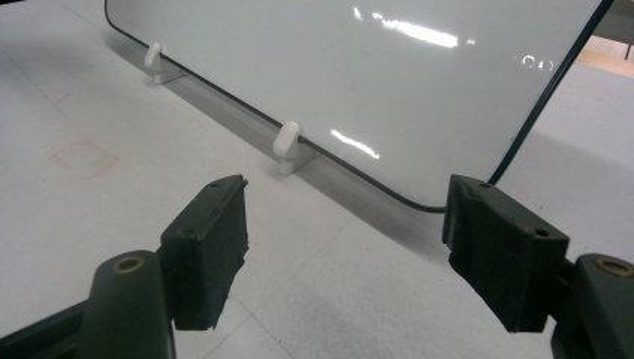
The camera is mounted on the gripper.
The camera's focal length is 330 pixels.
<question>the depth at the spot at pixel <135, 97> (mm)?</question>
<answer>281 mm.</answer>
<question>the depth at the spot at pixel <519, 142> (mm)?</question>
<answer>144 mm.</answer>
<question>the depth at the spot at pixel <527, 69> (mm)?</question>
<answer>143 mm.</answer>
